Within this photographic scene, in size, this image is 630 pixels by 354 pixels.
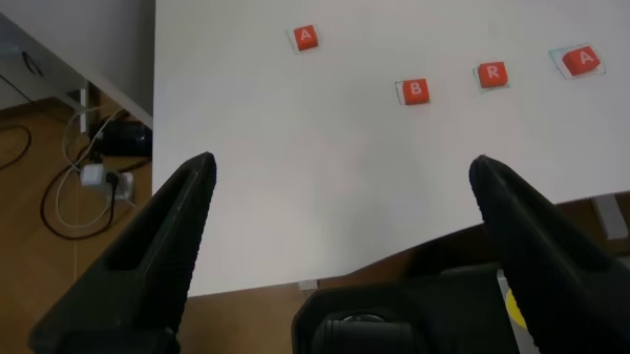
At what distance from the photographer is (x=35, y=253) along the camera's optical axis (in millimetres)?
1238

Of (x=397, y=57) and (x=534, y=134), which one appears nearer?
(x=534, y=134)

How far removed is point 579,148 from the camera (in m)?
0.42

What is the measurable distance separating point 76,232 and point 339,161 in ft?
4.06

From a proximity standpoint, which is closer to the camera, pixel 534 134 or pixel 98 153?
pixel 534 134

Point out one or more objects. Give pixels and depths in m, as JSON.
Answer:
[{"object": "blocks", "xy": [306, 37], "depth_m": 0.496}]

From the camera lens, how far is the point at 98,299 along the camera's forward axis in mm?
69

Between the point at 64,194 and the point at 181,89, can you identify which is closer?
the point at 181,89

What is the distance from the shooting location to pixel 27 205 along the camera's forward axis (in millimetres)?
1306

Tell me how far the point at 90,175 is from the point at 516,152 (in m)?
1.23

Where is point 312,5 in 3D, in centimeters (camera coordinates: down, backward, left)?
(-26.9, -53.0, 0.4)

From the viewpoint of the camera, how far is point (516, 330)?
0.36m

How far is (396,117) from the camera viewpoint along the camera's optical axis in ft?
1.51

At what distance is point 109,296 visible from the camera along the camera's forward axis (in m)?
0.07

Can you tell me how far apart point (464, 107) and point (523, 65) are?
0.10m

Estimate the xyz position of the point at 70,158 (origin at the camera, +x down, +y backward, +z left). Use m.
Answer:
(-0.076, -1.340, 0.976)

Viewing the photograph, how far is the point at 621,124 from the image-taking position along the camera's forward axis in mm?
427

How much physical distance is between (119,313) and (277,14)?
0.55m
